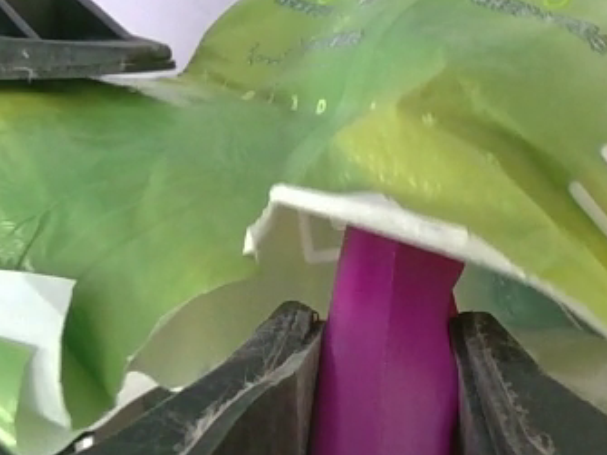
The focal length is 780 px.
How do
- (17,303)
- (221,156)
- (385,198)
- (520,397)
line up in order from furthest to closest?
1. (221,156)
2. (17,303)
3. (385,198)
4. (520,397)

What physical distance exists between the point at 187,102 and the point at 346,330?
8.8 centimetres

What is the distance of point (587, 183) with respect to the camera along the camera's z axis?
0.122 metres

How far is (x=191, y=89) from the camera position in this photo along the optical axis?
19.3 centimetres

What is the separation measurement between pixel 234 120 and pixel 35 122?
4.6 centimetres

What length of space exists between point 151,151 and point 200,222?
29 mm

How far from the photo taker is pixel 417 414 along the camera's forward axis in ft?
0.346

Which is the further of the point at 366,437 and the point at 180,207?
the point at 180,207

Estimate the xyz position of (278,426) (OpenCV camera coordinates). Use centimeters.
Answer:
(-0.3, 2.3, 9.2)

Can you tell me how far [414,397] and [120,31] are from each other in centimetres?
15.6

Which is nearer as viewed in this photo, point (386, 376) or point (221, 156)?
point (386, 376)

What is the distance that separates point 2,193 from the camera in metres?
0.165

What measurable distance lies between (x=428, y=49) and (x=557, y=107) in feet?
0.085

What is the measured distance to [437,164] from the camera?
0.394 feet

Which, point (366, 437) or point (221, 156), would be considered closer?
point (366, 437)

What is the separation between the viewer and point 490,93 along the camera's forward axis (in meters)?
0.127

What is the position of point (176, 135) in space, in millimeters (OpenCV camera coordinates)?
(-27, -20, 175)

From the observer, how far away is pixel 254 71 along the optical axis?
0.190 m

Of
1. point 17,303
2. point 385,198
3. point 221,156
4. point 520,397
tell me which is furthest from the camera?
point 221,156

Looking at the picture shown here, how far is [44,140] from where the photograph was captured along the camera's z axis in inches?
7.00

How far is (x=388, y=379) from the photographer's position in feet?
0.355

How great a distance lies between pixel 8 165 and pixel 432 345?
103 millimetres

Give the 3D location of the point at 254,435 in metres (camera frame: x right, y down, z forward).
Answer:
(-0.005, 0.022, 0.083)
